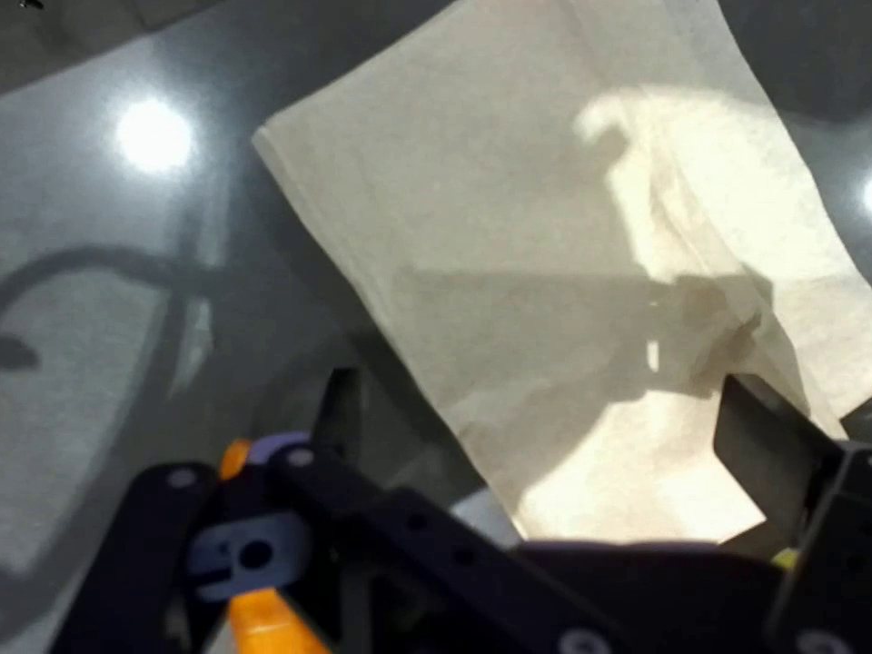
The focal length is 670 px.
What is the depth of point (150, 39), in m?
0.177
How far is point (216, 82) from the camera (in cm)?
17.9
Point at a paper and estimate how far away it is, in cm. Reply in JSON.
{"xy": [466, 209], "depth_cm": 18.7}
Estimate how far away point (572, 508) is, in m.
0.194
